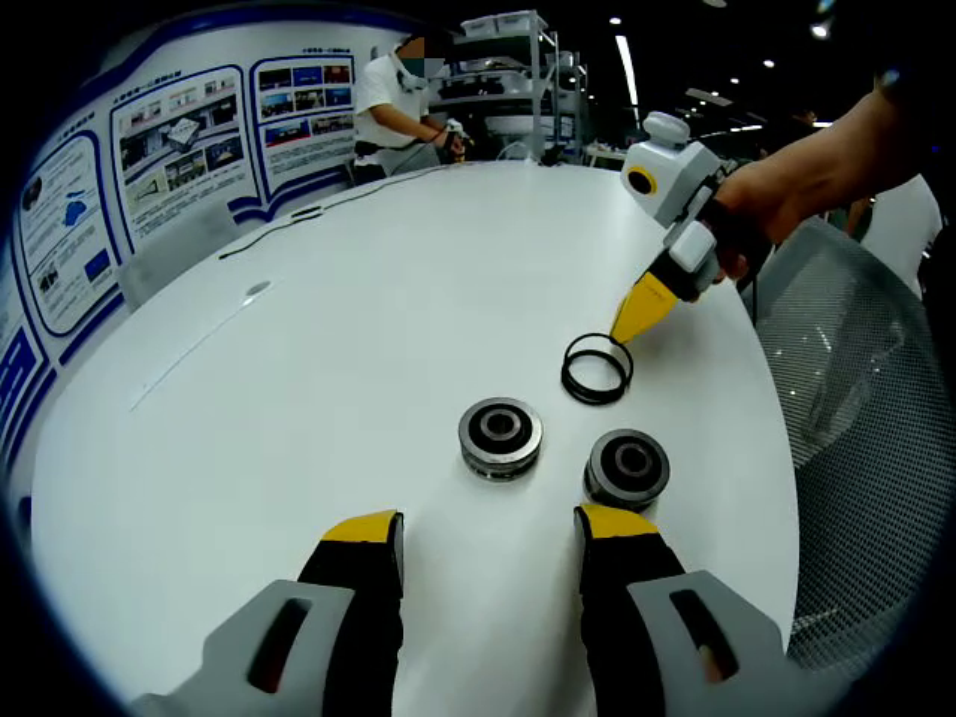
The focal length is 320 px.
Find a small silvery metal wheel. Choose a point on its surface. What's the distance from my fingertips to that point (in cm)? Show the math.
Where the fingertips would meet: at (492, 514), depth ≈ 11.6 cm
Small silvery metal wheel: at (499, 432), depth ≈ 15.4 cm
Forward = object depth - fingertip depth = 15.4 - 11.6 = 3.8 cm
Right of the fingertips ≈ 0.4 cm
Down from the fingertips ≈ -2.6 cm
Distance = √(forward² + right² + down²) = √(3.8² + 0.4² + (-2.6)²) = 4.6 cm
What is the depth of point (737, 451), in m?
0.15
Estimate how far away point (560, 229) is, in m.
0.44
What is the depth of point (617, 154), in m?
3.13
